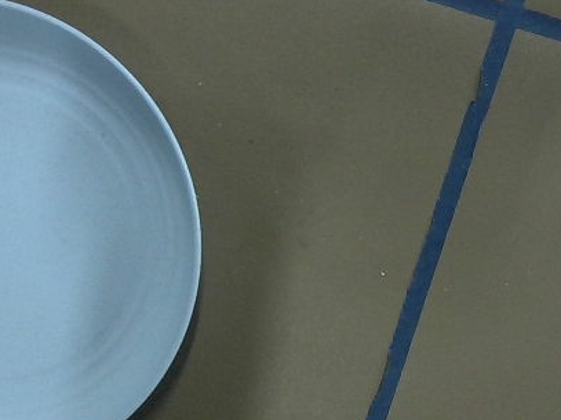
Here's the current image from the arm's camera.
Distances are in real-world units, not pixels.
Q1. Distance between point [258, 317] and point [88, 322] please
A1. about 8.4 centimetres

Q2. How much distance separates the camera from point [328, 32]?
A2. about 30.9 centimetres

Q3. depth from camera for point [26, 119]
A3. about 32.1 centimetres

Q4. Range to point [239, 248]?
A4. about 32.5 centimetres

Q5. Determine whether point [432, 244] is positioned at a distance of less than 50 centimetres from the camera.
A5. yep

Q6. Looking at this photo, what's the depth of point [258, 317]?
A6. about 32.8 centimetres

